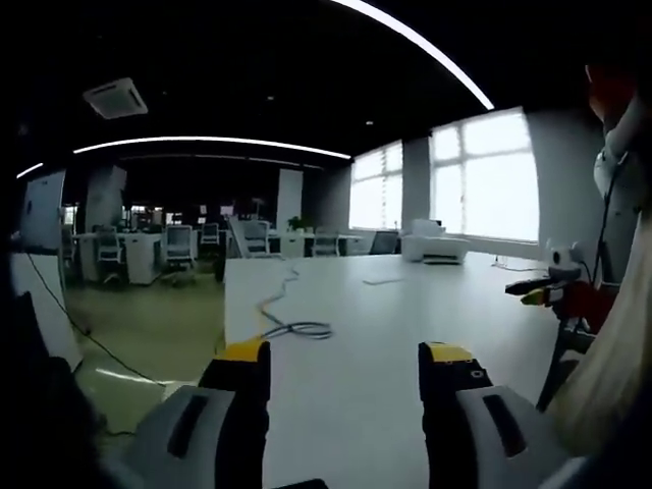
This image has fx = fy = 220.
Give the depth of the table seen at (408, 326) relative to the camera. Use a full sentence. Looking through the camera, the table seen at (408, 326) is about 0.377 metres away.
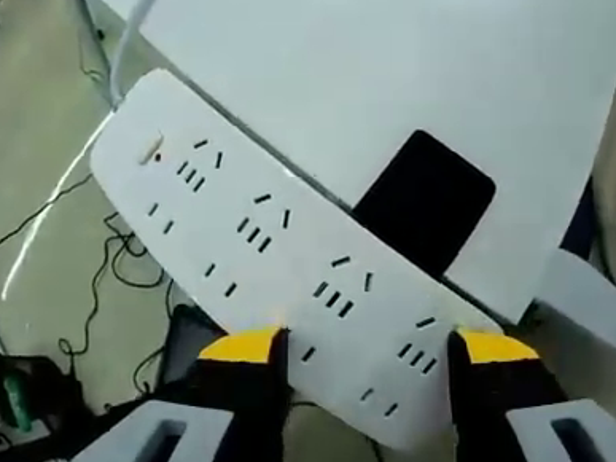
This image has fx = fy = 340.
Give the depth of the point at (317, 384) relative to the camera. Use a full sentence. Looking through the camera, the point at (317, 384) is about 0.130 metres away.
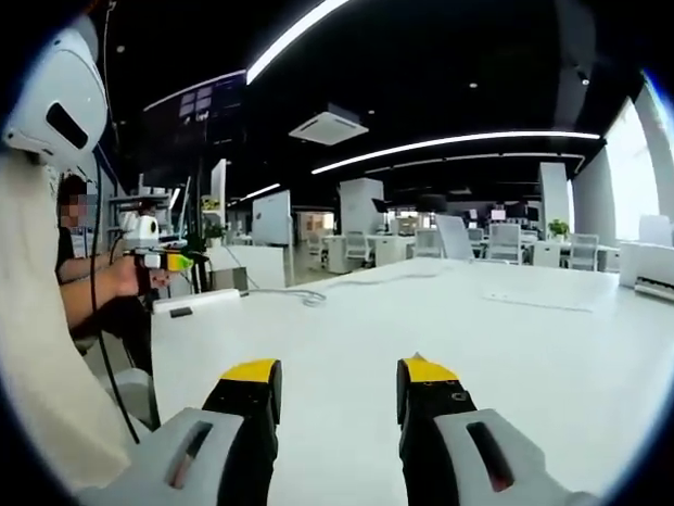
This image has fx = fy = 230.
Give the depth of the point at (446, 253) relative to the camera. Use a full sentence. Looking through the camera, the point at (446, 253) is about 1.252 metres away.
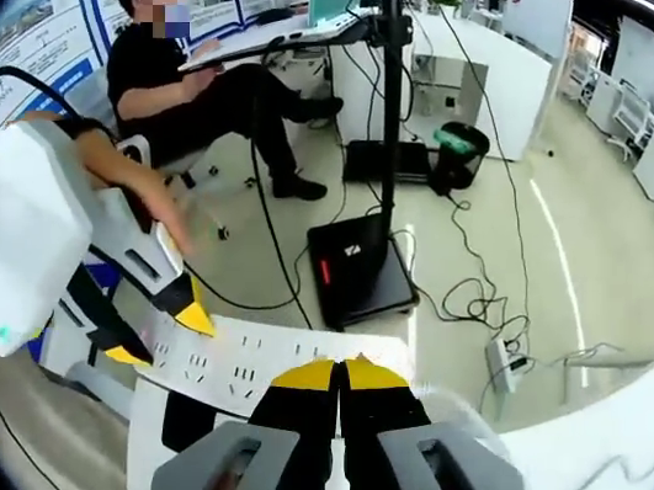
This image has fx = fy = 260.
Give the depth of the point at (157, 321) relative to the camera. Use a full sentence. Looking through the camera, the point at (157, 321) is about 0.191 metres away.
